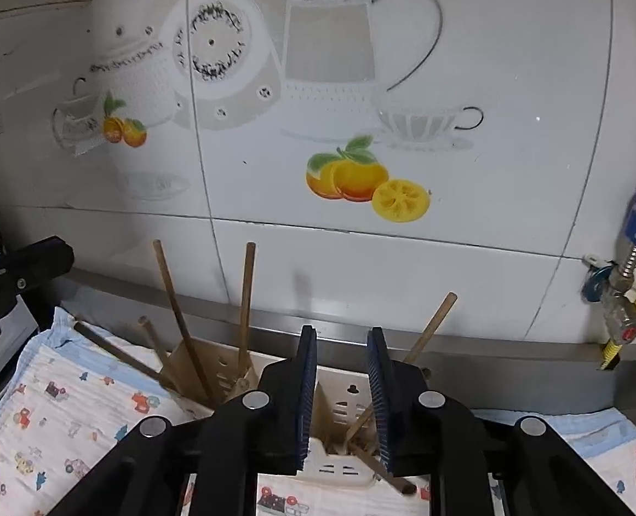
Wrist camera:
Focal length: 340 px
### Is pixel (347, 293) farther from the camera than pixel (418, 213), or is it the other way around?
Probably pixel (347, 293).

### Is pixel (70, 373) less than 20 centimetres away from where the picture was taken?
Nope

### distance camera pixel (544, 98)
Looks like 18.1 centimetres.

